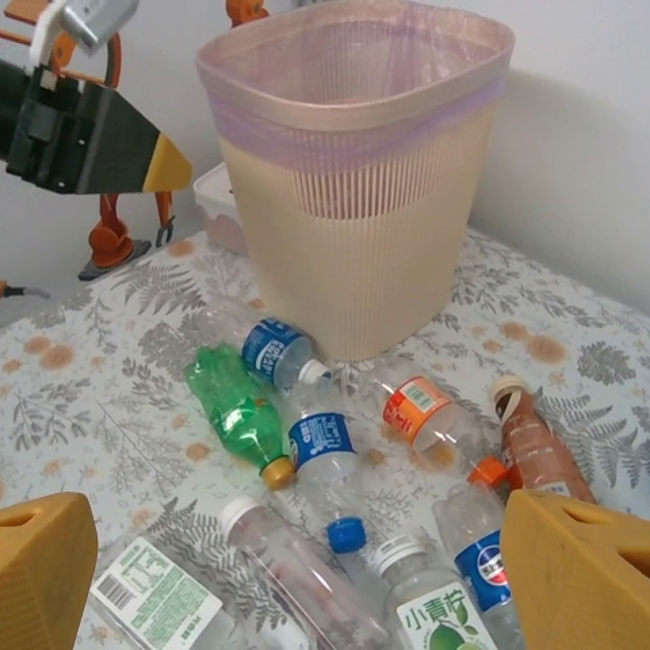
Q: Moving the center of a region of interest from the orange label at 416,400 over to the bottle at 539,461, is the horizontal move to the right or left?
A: right
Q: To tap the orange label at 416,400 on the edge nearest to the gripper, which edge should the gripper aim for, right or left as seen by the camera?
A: left
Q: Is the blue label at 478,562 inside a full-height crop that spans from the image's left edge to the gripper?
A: no
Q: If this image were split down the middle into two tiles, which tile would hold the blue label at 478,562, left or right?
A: right
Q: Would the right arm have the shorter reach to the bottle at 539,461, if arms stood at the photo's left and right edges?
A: yes
